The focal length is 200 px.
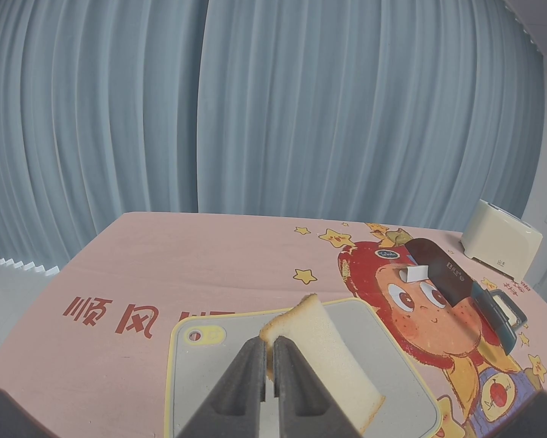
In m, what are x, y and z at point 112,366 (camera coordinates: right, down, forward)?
(-0.161, 0.143, 0.127)

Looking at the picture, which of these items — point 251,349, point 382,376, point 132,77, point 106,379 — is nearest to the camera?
point 251,349

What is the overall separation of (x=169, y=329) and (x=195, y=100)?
900mm

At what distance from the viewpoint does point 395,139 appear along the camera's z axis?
0.930m

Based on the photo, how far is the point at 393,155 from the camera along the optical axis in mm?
961

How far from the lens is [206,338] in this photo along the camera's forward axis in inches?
7.13

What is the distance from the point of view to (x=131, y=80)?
68.3 centimetres

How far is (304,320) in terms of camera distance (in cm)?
9.0

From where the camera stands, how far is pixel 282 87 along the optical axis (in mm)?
812

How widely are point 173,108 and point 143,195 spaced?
0.452 meters

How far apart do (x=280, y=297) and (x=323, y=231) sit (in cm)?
24.3

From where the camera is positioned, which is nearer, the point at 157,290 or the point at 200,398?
the point at 200,398

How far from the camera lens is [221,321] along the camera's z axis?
0.204 m

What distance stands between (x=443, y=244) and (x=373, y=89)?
2.550 feet

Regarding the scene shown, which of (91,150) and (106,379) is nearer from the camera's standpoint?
(106,379)

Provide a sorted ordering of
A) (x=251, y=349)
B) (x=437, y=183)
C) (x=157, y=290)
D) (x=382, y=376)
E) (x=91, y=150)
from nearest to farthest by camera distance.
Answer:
(x=251, y=349) → (x=382, y=376) → (x=157, y=290) → (x=91, y=150) → (x=437, y=183)

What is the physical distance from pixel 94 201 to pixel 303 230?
3.837ft

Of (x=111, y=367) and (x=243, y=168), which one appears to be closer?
(x=111, y=367)

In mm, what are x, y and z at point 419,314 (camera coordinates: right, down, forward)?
(224, 138, 238)

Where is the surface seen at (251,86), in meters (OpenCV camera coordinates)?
(-0.089, -0.578, 0.782)

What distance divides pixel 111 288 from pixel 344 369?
30.3 cm

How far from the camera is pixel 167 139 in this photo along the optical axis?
32.16 inches

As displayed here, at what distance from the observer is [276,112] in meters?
0.862
